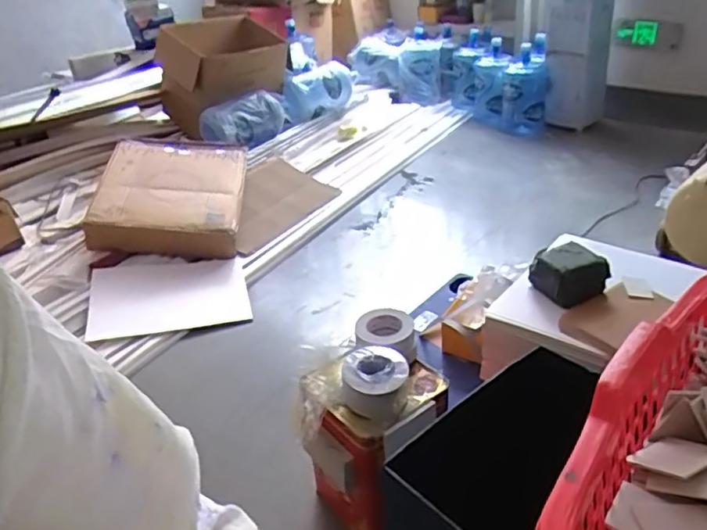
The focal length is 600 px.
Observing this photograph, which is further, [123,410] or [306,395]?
[306,395]

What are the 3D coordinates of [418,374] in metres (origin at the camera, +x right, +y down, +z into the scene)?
(0.134, 0.228, 1.245)

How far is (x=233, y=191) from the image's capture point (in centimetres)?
244.6

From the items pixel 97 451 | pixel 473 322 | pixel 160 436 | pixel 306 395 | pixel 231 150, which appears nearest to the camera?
pixel 97 451

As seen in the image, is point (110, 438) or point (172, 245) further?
point (172, 245)

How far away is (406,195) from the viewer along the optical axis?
295.1 centimetres

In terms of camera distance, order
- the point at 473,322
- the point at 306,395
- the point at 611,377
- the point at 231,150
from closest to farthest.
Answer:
the point at 611,377
the point at 306,395
the point at 473,322
the point at 231,150

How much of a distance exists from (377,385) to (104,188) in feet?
5.818

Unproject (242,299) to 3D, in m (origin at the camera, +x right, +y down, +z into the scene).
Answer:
(-0.409, 0.129, 2.221)

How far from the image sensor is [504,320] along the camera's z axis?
131.2 cm

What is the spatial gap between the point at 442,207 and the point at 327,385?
1793 mm

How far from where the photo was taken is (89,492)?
29.5 cm

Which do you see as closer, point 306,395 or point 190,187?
point 306,395

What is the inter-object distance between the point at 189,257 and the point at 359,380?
1.321 metres

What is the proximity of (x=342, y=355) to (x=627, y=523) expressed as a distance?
36.27 inches

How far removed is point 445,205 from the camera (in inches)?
113.11

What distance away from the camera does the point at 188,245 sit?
227.2 centimetres

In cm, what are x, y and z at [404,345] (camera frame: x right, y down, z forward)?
(10.9, 17.1, 127.9)

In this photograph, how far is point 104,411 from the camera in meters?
0.299

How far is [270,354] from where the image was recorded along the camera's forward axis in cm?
194.1

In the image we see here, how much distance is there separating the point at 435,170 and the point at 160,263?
1.380 meters

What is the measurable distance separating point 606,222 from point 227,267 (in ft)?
4.923

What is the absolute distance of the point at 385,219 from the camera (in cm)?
274.9
